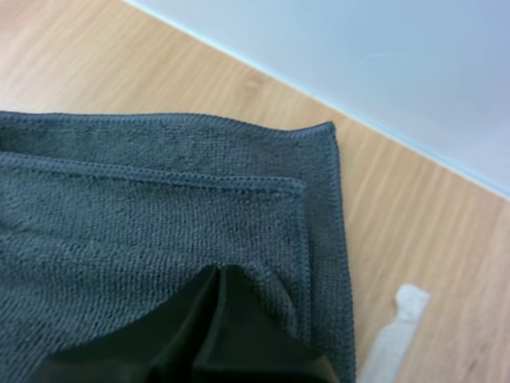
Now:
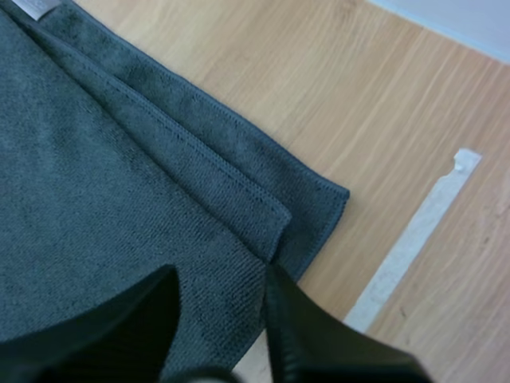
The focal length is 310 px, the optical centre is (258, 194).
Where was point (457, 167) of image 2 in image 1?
[401, 313]
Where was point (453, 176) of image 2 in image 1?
[398, 326]
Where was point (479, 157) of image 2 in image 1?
[426, 296]
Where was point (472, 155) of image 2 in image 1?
[418, 294]
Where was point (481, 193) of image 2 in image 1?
[434, 349]
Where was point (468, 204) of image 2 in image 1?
[419, 367]
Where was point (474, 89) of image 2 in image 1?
[412, 200]
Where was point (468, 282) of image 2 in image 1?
out of view
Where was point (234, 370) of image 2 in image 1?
out of view
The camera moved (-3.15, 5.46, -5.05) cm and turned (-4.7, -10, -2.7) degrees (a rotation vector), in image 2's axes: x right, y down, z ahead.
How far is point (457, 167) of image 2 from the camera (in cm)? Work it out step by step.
Same point in image 1: (401, 313)
Lens distortion: small
Without the rotation = (401, 313) rotated by (4.7, 10, 2.7) degrees = (461, 303)
Shift in y = 303 - 167 = 136 px
Pixels from centre = 303 - 194 = 109 px
Depth = (focal length * move down - pixels from centre * move ahead) / shift = (310 * 5.46 - 109 * (-5.05)) / 136 = (1692.6 - (-550.45)) / 136 = 2243.05 / 136 = 16.5 cm
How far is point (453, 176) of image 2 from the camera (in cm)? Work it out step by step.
Same point in image 1: (398, 326)
Lens distortion: small
Without the rotation = (398, 326) rotated by (4.7, 10, 2.7) degrees = (457, 316)
Shift in y = 316 - 176 = 140 px
Pixels from centre = 316 - 194 = 122 px
Depth = (focal length * move down - pixels from centre * move ahead) / shift = (310 * 5.46 - 122 * (-5.05)) / 140 = (1692.6 - (-616.1)) / 140 = 2308.7 / 140 = 16.5 cm
